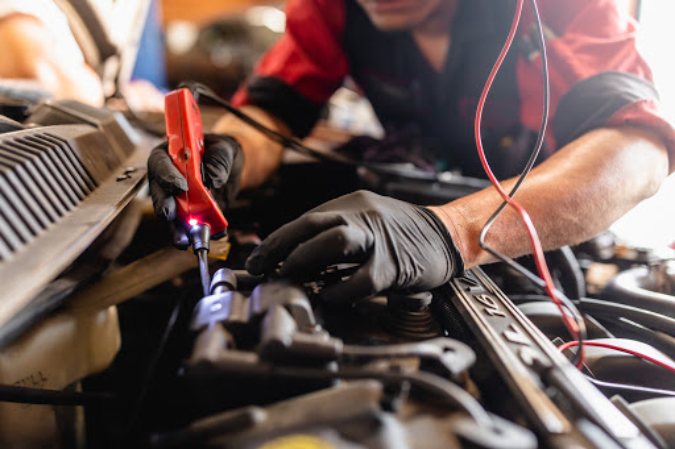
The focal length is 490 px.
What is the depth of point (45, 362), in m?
0.456
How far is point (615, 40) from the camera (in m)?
0.676
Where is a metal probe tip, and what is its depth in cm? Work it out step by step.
Position in the image: (202, 253)
Endpoints: (198, 224), (207, 295)
Size in the image = sqrt((207 - 198)^2 + (295 - 224)^2) = 72 px
Actual size ≈ 7.1 cm
Depth = focal length * actual size / size in the image = 490 * 7.1 / 72 = 48.3 cm
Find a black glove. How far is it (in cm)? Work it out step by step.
Position in the image: (368, 244)
Endpoints: (260, 246), (460, 254)
Size in the image = sqrt((460 - 260)^2 + (254 - 246)^2) = 200 px
Actual size ≈ 17.8 cm
Depth = focal length * actual size / size in the image = 490 * 17.8 / 200 = 43.6 cm
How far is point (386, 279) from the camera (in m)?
0.422
